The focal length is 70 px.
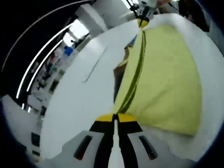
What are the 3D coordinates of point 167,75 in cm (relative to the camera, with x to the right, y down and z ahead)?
(10.1, -1.2, 11.6)

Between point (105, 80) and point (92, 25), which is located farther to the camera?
point (92, 25)

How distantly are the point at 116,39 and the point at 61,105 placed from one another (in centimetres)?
47.8

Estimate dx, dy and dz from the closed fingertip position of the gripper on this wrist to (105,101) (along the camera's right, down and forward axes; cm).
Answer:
(-2.1, -0.3, 5.5)

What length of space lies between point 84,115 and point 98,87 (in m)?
0.10

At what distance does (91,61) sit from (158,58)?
33.2 centimetres

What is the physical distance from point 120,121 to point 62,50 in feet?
20.95

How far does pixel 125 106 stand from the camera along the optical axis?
13.6 centimetres

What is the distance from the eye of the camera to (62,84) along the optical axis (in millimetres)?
503

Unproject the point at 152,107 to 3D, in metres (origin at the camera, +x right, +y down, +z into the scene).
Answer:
(0.061, 0.041, 0.106)

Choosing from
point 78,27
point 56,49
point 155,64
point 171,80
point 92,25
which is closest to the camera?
point 171,80

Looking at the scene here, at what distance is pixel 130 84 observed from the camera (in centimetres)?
14.6

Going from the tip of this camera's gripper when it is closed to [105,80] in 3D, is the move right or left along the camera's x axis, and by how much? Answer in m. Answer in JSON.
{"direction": "left", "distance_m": 0.026}

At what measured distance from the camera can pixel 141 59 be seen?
17.5cm

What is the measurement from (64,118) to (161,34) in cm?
50.6

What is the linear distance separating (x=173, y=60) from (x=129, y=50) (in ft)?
0.48

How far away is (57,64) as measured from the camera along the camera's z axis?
388.6cm

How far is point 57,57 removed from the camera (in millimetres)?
4090

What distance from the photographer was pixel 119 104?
0.14m

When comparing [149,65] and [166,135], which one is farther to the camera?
[149,65]

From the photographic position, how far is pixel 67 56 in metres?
2.04

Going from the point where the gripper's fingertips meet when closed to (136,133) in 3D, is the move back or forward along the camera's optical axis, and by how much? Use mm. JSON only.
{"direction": "back", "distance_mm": 66}

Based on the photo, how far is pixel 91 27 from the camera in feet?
10.00

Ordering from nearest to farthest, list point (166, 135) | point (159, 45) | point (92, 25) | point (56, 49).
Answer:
point (166, 135), point (159, 45), point (92, 25), point (56, 49)

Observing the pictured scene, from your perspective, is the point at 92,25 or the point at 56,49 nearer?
the point at 92,25

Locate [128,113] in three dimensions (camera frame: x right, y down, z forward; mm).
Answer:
(26, 57, 126)

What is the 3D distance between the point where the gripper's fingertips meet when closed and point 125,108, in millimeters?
24
